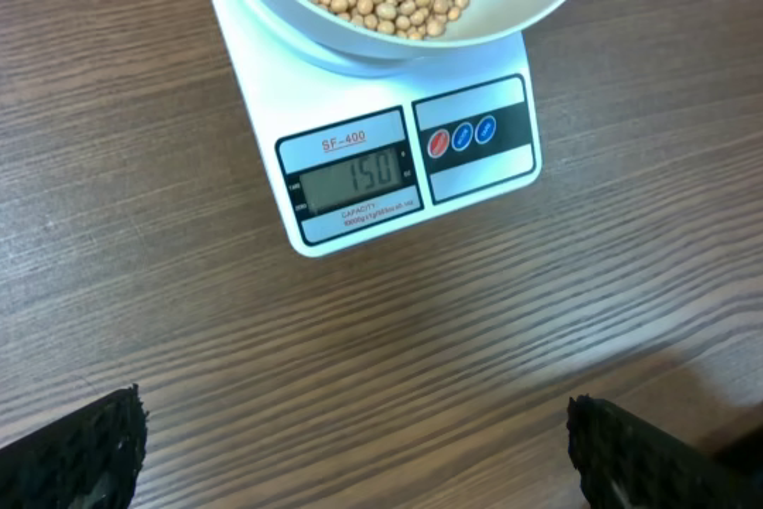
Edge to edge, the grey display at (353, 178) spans 0.020 m.
